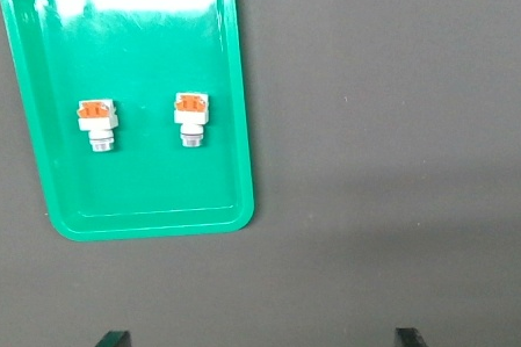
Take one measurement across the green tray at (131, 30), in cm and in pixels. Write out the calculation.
Real size ≈ 26.0 cm
Edge pixels: (25, 106), (242, 86)
Size in pixels = sqrt((242 - 25)^2 + (106 - 86)^2) = 218 px
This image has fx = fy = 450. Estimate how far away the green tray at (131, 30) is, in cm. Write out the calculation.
Depth = focal length * real size / size in pixels = 450 * 26.0 / 218 = 53.7 cm
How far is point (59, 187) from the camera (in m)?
0.567
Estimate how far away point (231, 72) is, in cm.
52.5
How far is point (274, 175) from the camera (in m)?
0.590
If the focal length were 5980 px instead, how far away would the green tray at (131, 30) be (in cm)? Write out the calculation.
Depth = focal length * real size / size in pixels = 5980 * 26.0 / 218 = 713.2 cm
